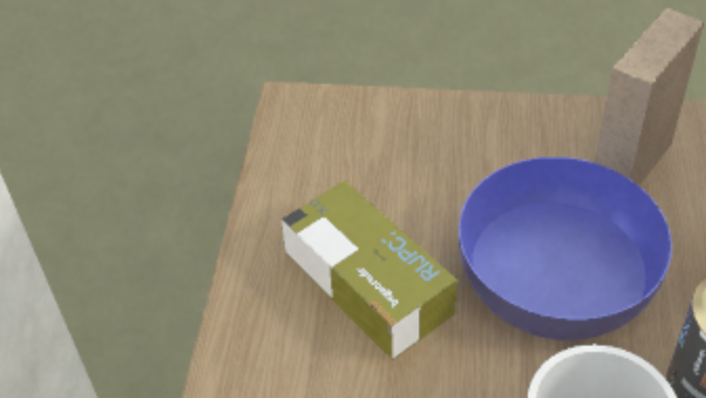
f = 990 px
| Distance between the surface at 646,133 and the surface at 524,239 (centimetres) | 11.1 centimetres |
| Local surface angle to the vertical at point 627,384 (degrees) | 0 deg |
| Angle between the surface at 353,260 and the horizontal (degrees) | 0 deg |
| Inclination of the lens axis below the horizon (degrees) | 48 deg |
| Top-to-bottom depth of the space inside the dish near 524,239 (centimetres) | 3.7 centimetres |
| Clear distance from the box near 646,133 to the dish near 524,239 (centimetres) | 0.9 centimetres |
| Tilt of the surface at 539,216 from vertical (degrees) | 90 deg |
